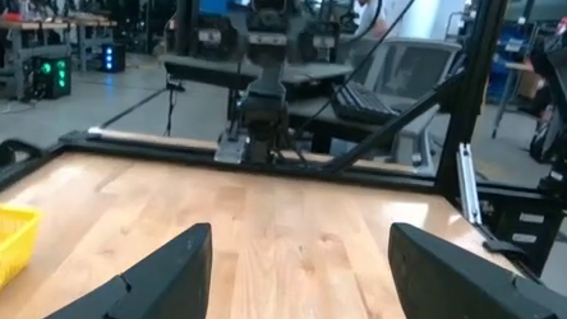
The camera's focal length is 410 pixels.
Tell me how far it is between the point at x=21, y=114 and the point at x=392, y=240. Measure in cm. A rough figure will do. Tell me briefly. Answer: My estimate is 440 centimetres.
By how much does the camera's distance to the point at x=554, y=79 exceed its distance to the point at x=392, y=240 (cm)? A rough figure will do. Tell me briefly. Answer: Just about 73 centimetres.
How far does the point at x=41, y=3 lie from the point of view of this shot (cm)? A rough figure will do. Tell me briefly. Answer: About 445 centimetres from the camera.
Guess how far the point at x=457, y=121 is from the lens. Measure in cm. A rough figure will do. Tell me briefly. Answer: Close to 77 centimetres.
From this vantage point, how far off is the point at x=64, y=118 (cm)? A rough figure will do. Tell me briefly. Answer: Around 382 centimetres.
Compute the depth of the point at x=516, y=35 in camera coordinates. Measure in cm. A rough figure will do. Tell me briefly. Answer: Looks like 510 centimetres.
